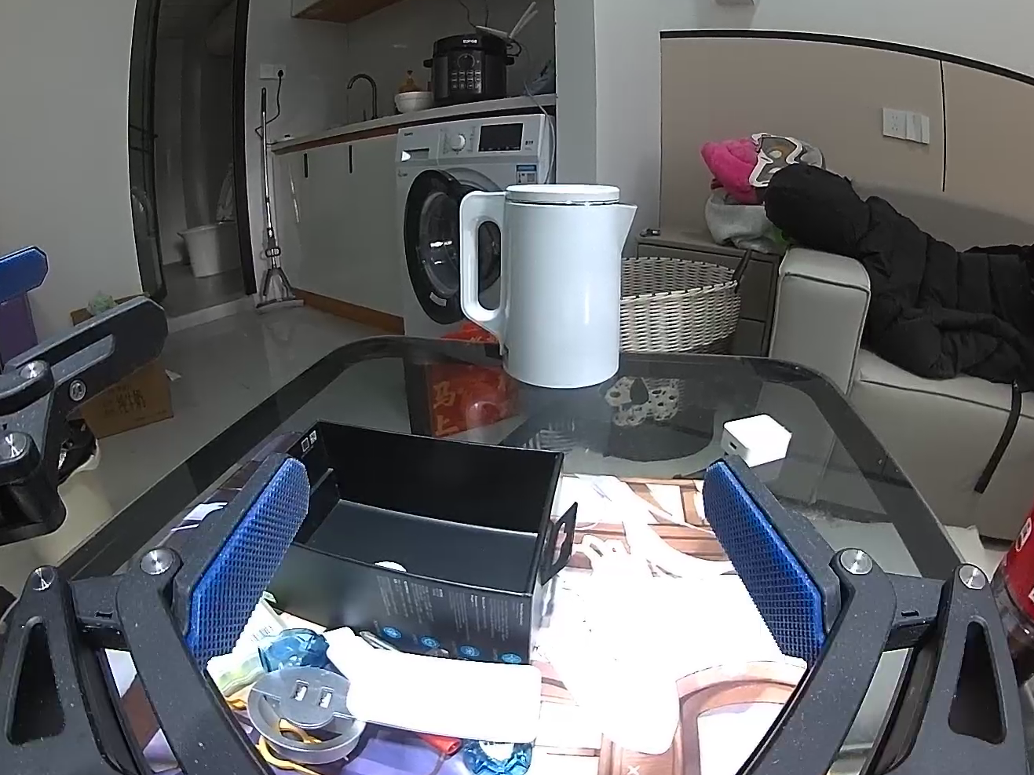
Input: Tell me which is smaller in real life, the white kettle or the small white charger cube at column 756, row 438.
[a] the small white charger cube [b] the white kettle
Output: a
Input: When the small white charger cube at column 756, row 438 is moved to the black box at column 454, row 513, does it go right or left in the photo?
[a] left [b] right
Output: a
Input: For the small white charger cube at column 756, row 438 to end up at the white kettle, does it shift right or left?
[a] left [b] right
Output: a
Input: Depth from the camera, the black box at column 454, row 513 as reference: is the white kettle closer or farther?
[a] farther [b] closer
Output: a
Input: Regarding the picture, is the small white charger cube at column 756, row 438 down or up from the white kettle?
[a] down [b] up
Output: a
